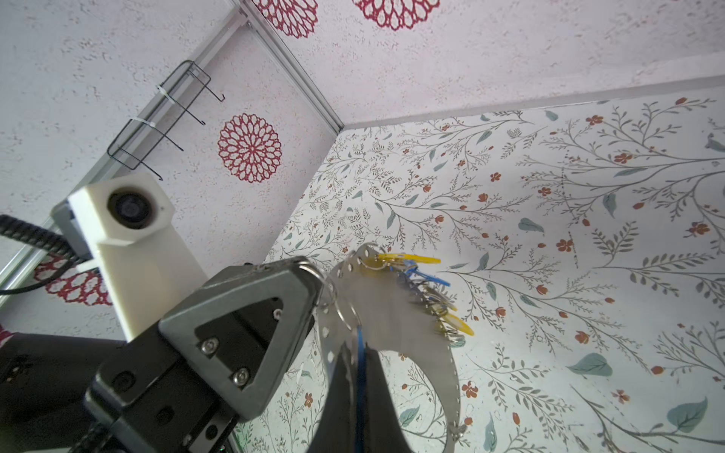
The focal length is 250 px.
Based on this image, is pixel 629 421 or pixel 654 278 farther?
pixel 654 278

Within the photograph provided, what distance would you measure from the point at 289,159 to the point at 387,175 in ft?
1.156

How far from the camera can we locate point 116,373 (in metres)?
0.106

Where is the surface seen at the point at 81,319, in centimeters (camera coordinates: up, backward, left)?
(-18.8, -51.2, 56.4)

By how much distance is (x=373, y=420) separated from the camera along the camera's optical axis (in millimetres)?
63

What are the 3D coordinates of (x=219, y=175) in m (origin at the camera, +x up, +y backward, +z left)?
(0.107, -0.644, 0.357)

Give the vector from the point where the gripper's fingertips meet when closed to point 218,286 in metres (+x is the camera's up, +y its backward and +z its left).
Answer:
(0.020, -0.030, 0.068)

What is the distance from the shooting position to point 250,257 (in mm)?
729

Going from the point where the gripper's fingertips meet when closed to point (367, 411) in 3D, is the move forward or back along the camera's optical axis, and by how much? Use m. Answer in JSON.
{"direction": "back", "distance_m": 0.027}

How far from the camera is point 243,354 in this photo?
12.8 centimetres

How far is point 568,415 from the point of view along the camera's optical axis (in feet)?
0.800

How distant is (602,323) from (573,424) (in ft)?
0.316

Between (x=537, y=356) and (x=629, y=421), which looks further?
(x=537, y=356)

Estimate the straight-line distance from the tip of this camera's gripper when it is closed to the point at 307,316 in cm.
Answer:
3.0

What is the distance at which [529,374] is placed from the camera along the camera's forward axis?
0.899ft

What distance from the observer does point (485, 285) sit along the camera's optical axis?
343 mm

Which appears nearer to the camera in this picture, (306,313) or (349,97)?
(306,313)

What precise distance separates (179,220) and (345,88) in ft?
1.720

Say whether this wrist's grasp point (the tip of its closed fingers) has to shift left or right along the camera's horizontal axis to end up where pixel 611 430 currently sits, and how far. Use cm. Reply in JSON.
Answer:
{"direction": "right", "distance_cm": 22.5}

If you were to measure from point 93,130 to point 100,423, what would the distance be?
0.596 meters

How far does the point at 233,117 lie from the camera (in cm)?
64.4

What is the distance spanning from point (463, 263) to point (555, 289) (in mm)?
109

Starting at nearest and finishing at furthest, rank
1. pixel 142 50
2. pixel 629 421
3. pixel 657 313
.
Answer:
pixel 629 421 → pixel 657 313 → pixel 142 50

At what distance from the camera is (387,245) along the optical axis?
471 millimetres

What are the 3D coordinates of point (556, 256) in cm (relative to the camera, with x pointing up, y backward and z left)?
(-4.2, -31.2, -24.2)

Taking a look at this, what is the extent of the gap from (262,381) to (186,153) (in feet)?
2.050

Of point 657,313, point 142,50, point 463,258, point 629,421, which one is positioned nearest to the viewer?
point 629,421
